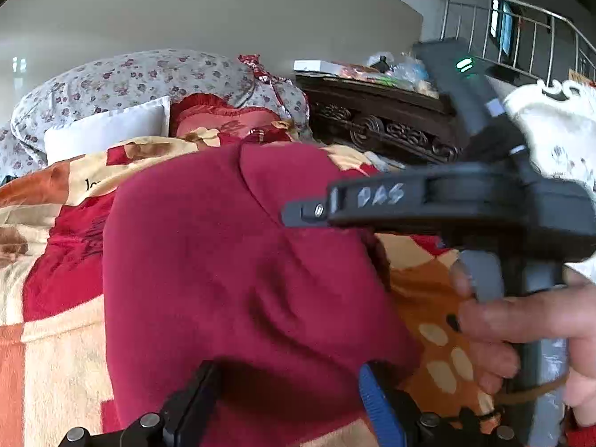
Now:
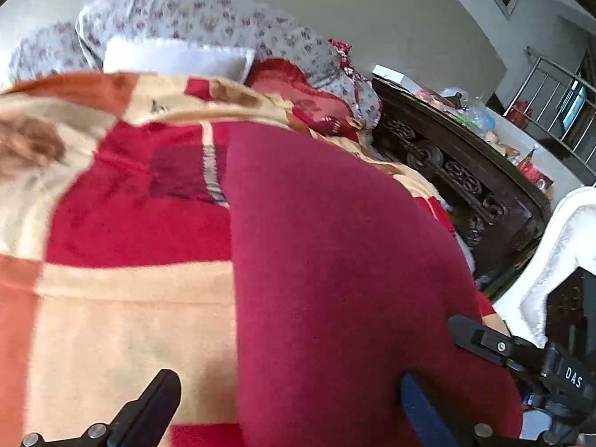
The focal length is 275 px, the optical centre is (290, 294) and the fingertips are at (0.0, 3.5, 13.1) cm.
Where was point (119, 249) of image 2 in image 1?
[63, 299]
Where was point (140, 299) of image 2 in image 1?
[77, 326]
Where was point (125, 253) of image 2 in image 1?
[67, 301]
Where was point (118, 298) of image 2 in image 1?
[65, 330]
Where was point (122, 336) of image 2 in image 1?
[71, 353]
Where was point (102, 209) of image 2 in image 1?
[51, 278]
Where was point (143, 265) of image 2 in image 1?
[77, 304]
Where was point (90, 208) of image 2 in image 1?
[43, 280]
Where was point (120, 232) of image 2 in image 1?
[63, 289]
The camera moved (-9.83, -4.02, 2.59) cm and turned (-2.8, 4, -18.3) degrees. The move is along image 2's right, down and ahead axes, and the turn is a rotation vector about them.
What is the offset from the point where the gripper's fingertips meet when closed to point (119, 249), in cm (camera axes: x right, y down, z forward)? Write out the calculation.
Same point in image 1: (63, 299)
Lens distortion: too large to triangulate
Depth by eye ≈ 13.4 cm
Right of the camera ≈ -9.8 cm
Down from the camera ≈ -2.6 cm
From the fingertips = (right, down, depth) − fingertips = (-9.8, -2.6, 13.4) − (0.0, 3.5, 13.1) = (-9.8, -6.1, 0.3) cm
Between the fingers? no
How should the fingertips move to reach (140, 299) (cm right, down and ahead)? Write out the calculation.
Same point in image 1: (77, 326)
Lens distortion: too large to triangulate
Depth by eye ≈ 13.0 cm
Right of the camera ≈ -8.0 cm
Down from the camera ≈ 0.3 cm
From the fingertips = (right, down, depth) − fingertips = (-8.0, 0.3, 13.0) − (0.0, 3.5, 13.1) = (-8.0, -3.2, -0.1) cm
Between the fingers? no
